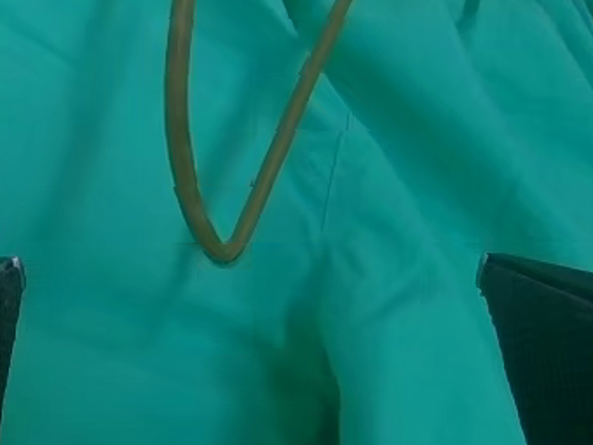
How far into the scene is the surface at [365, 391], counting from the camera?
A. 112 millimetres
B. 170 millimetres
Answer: B. 170 millimetres
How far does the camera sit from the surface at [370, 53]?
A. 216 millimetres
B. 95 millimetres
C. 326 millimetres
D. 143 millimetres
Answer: A. 216 millimetres
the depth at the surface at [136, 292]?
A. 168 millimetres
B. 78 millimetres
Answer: A. 168 millimetres
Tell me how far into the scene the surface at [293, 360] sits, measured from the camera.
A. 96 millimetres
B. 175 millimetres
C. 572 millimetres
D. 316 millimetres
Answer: B. 175 millimetres
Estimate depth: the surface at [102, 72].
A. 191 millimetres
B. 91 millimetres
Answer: A. 191 millimetres
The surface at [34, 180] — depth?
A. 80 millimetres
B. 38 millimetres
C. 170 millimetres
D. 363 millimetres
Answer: C. 170 millimetres
